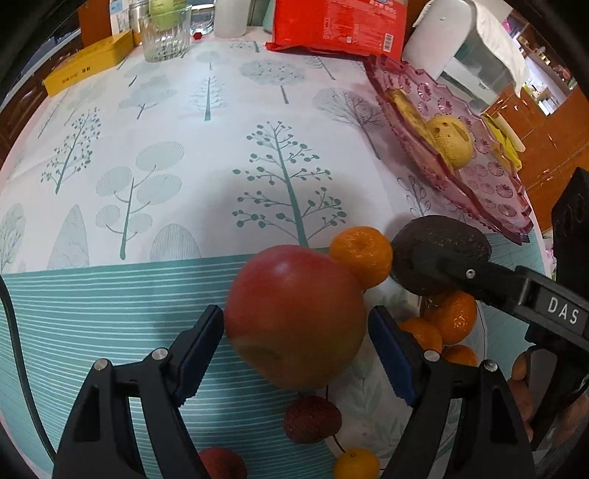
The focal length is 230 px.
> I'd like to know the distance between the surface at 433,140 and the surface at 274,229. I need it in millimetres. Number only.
169
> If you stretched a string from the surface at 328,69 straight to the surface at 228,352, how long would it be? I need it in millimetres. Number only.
371
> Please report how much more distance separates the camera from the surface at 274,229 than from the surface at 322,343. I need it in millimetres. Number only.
72
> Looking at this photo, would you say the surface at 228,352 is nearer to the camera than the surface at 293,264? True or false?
false
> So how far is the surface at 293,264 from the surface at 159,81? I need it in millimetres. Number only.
288
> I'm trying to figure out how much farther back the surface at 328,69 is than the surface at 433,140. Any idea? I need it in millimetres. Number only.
94
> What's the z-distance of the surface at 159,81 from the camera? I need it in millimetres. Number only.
185
